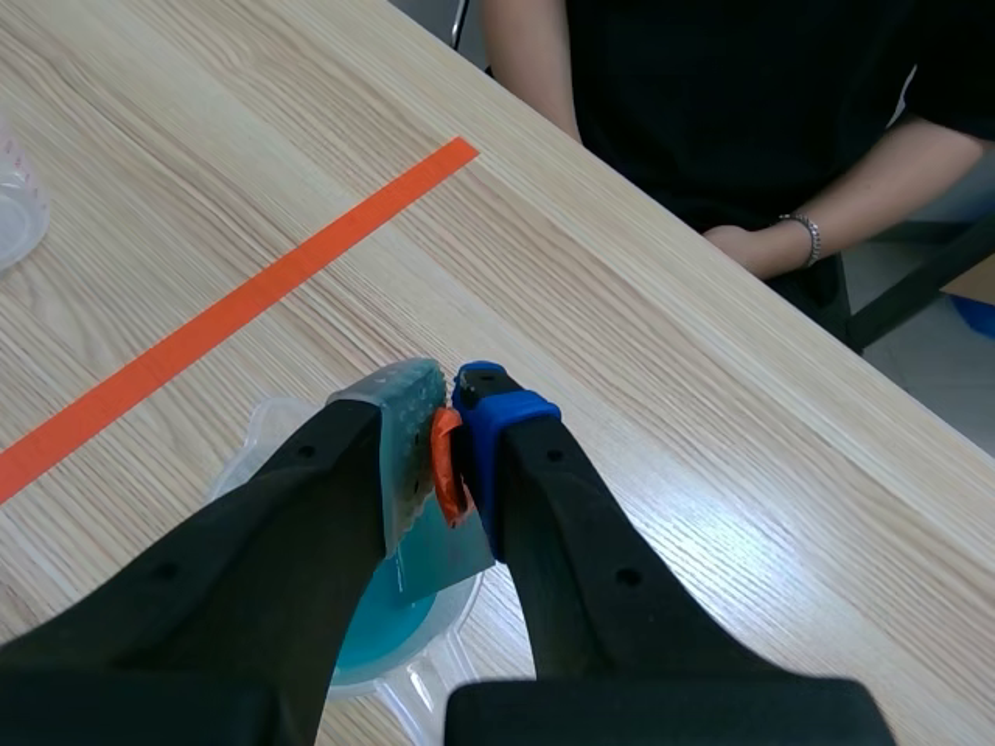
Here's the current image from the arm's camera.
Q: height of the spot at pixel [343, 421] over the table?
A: 204 mm
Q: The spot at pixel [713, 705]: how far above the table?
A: 251 mm
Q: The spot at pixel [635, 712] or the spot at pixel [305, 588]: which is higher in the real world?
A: The spot at pixel [635, 712]
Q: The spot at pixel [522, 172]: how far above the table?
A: 0 mm
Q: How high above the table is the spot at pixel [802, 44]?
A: 30 mm
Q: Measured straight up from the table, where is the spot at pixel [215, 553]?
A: 224 mm
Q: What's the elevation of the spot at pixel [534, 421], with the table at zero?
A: 206 mm
